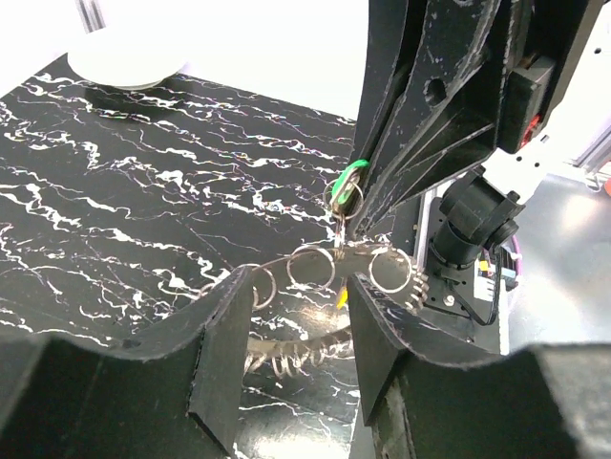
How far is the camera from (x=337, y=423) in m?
0.397

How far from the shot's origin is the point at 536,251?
567 millimetres

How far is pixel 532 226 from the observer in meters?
0.600

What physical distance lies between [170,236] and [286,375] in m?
0.244

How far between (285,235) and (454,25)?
0.437m

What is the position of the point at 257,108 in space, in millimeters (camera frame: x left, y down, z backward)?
(93, -234, -700)

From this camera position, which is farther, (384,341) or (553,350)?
(384,341)

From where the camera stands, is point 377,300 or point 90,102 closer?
point 377,300

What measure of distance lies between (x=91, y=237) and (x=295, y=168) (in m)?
0.316

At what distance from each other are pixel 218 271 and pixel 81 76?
44.7 cm

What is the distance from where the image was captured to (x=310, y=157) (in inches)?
25.07

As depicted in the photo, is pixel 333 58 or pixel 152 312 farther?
pixel 333 58

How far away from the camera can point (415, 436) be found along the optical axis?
0.224 ft

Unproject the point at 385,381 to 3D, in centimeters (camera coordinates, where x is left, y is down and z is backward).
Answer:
(-1.7, 3.3, -8.2)

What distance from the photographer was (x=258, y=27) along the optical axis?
0.689 metres

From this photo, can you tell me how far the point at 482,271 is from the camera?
0.528 m

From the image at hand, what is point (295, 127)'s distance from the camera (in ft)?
2.222
